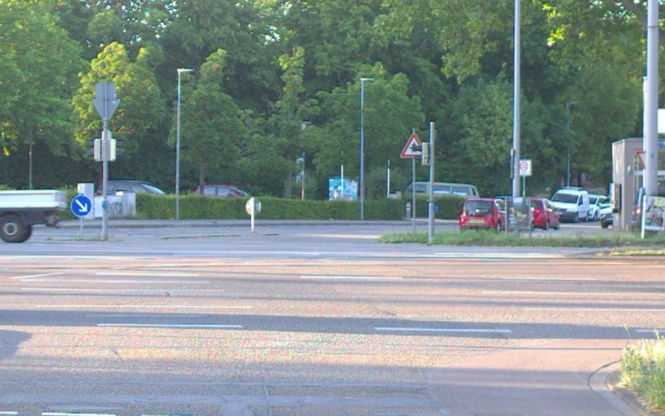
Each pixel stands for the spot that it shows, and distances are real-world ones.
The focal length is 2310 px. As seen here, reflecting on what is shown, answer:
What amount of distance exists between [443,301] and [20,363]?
10514 millimetres

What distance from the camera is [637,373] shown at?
67.0ft

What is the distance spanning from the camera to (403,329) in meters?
25.3

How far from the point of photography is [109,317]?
26044 mm

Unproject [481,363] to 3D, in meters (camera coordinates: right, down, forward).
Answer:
(1.37, 1.42, 21.18)

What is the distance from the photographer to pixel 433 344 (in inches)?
929

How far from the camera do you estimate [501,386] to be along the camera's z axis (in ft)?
62.8

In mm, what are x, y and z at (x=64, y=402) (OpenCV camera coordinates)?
(-1948, 1400, 16715)

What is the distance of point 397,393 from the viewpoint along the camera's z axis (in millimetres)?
18224

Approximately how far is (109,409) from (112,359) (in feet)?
13.7

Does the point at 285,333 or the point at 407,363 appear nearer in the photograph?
the point at 407,363

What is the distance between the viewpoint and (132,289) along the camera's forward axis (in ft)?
101

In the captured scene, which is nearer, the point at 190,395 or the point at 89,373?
the point at 190,395

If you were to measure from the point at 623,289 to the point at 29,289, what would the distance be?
843cm

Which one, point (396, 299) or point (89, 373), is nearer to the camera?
point (89, 373)

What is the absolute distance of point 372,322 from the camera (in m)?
26.2

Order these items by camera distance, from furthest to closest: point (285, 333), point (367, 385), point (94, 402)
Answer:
point (285, 333) → point (367, 385) → point (94, 402)

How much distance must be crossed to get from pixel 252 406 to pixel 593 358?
252 inches

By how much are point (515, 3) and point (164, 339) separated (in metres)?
48.6

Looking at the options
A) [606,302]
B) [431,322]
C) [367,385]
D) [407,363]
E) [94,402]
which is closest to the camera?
[94,402]

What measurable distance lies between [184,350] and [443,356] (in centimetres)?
249

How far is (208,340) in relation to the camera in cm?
2342

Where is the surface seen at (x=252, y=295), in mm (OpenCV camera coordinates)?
(-1056, 1135, 30223)
